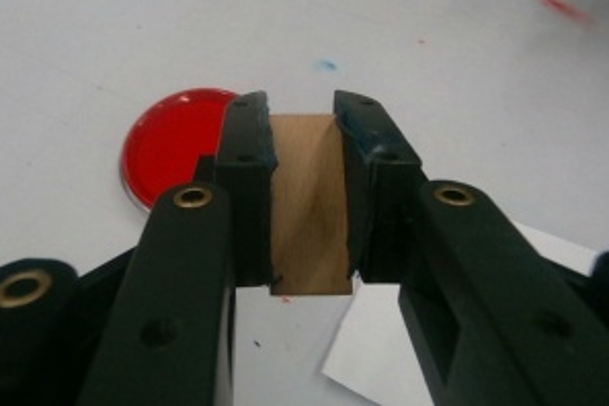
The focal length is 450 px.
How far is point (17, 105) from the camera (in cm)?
26.9
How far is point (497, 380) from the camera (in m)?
0.051
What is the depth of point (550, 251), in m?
0.200
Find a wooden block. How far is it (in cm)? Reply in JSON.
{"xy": [308, 191], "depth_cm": 9.5}
